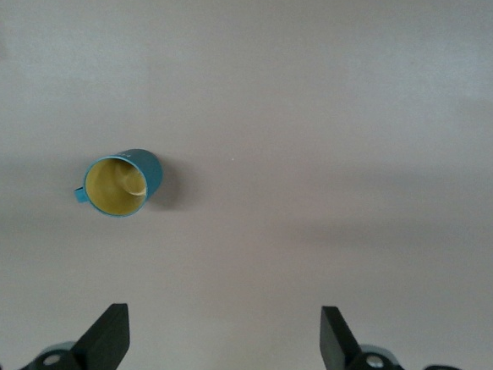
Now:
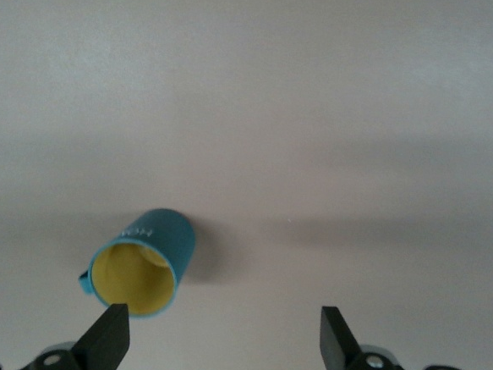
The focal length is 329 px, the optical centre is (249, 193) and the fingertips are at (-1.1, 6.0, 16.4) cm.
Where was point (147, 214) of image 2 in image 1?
[125, 150]
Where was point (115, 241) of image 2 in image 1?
[104, 157]
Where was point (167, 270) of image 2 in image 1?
[142, 186]
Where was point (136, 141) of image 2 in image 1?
[117, 95]
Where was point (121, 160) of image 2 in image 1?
[104, 109]
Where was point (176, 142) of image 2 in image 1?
[147, 97]
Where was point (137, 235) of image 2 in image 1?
[120, 155]
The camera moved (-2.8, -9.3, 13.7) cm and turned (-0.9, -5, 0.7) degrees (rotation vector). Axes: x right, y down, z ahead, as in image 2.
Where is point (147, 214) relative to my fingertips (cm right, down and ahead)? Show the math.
Same point in image 1: (125, 150)
Lens distortion: small
Without the rotation = (125, 150) rotated by (0.9, 5, -0.7) degrees = (156, 147)
Disparity in y = 147 − 214 = -67 px
Pixels from centre = 147 − 193 = -46 px
Depth = (focal length × move down − pixels from centre × move ahead) / disparity = (329 × (-9.3) − (-46) × 13.7) / (-67) = (-3059.7 − (-630.2)) / (-67) = -2429.5 / (-67) = 36.3 cm
Right of the camera = (x − centre x) × depth / focal length = (147 − 249) × 36.3 / 329 = -11.3 cm
Down from the camera = (y − centre y) × depth / focal length = (214 − 193) × 36.3 / 329 = 2.3 cm
From the fingertips = (right, down, depth) − fingertips = (-11.3, 2.3, 36.3) − (-1.1, 6.0, 16.4) = (-10.2, -3.7, 19.9) cm
Between the fingers? no
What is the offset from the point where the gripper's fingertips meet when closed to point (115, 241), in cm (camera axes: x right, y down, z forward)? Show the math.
Same point in image 1: (104, 157)
Lens distortion: small
Without the rotation = (104, 157) rotated by (0.9, 5, -0.7) degrees = (136, 155)
Disparity in y = 155 − 241 = -86 px
Pixels from centre = 155 − 193 = -38 px
Depth = (focal length × move down − pixels from centre × move ahead) / disparity = (329 × (-9.3) − (-38) × 13.7) / (-86) = (-3059.7 − (-520.6)) / (-86) = -2539.1 / (-86) = 29.5 cm
Right of the camera = (x − centre x) × depth / focal length = (115 − 249) × 29.5 / 329 = -12.0 cm
Down from the camera = (y − centre y) × depth / focal length = (241 − 193) × 29.5 / 329 = 4.3 cm
From the fingertips = (right, down, depth) − fingertips = (-12.0, 4.3, 29.5) − (-1.1, 6.0, 16.4) = (-10.9, -1.7, 13.1) cm
Between the fingers? no
